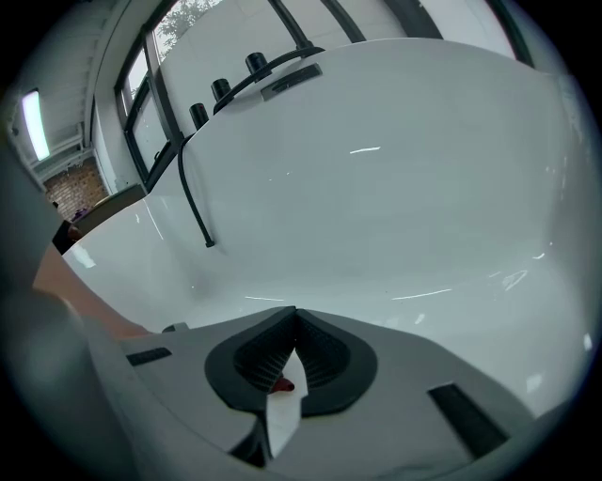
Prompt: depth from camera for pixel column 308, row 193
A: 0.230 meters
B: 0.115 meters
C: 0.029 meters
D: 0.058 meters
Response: A

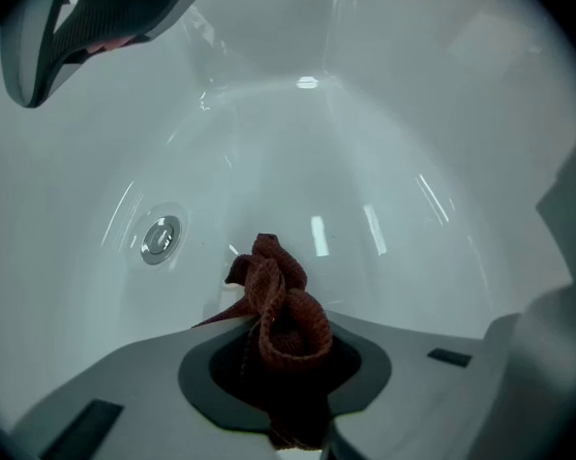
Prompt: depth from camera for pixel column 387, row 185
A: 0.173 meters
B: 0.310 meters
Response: A

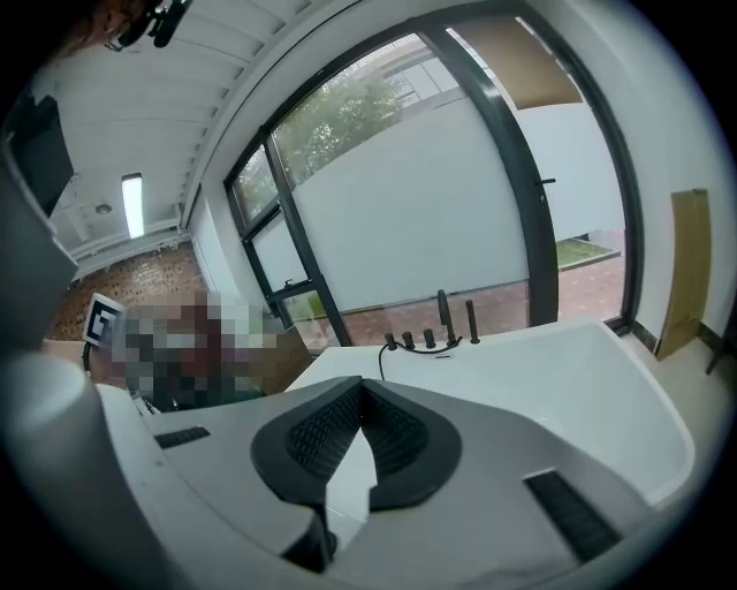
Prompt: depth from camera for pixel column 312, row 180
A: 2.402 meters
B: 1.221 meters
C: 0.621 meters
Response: B

